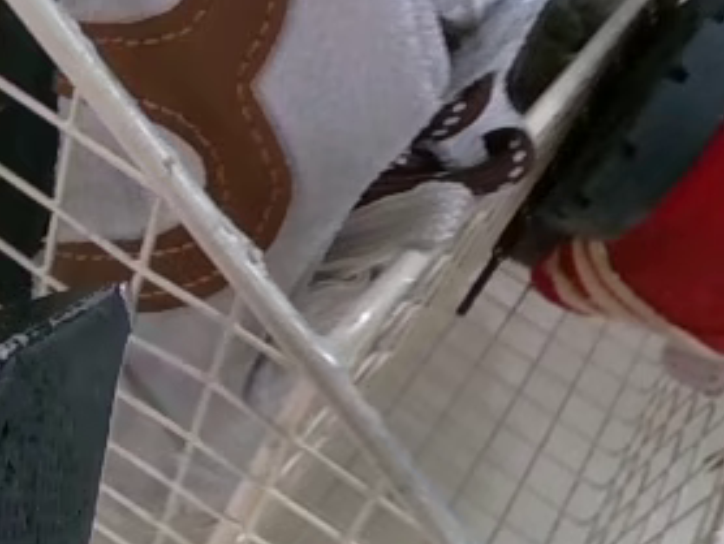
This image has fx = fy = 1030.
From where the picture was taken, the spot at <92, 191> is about 13.0 cm away.
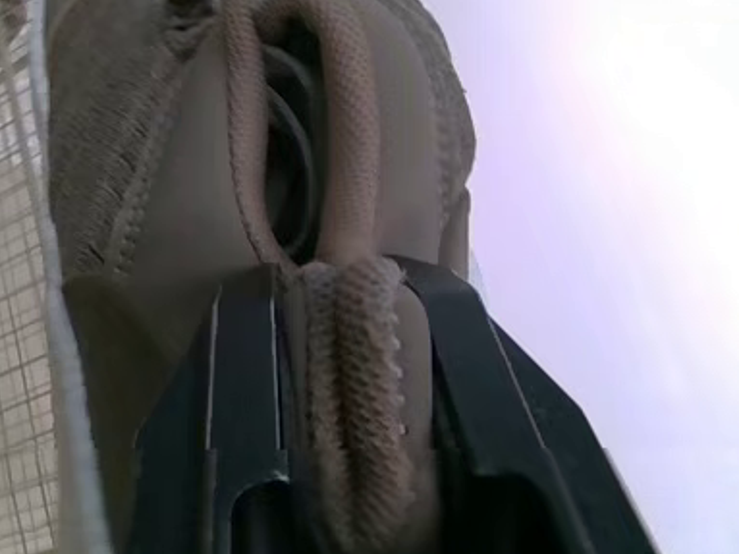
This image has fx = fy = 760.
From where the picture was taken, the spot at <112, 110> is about 11.2 cm away.
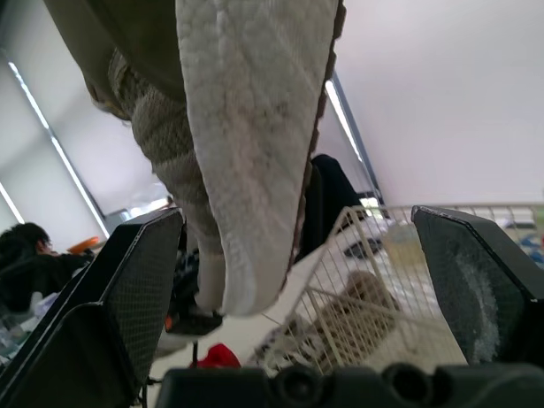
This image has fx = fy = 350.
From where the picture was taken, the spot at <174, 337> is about 26.7 cm away.
